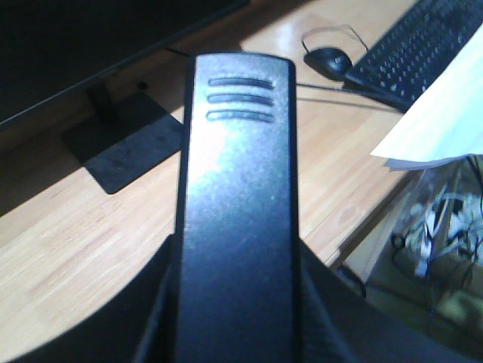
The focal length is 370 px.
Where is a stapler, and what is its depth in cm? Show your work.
Position in the image: (238, 190)
Edges: (176, 208), (297, 207)
Size in the image = √((297 − 176)² + (208 − 207)²) = 121 px
Actual size ≈ 3.1 cm
Distance = focal length × actual size ÷ size in the image = 370 × 3.1 ÷ 121 = 9.5 cm
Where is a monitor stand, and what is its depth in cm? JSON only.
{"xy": [124, 151], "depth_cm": 63.1}
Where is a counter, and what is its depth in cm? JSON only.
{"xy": [69, 250], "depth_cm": 52.7}
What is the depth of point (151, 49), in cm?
53.9
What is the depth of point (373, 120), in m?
0.64
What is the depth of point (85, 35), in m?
0.47
